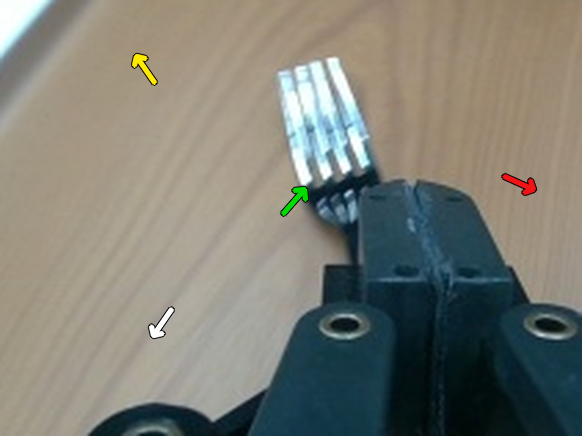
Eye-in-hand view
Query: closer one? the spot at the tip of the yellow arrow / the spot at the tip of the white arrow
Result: the spot at the tip of the white arrow
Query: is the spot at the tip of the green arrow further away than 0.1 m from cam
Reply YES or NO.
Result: YES
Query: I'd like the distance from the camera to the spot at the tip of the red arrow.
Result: roughly 0.166 m
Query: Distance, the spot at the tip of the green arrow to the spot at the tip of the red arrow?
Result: roughly 0.067 m
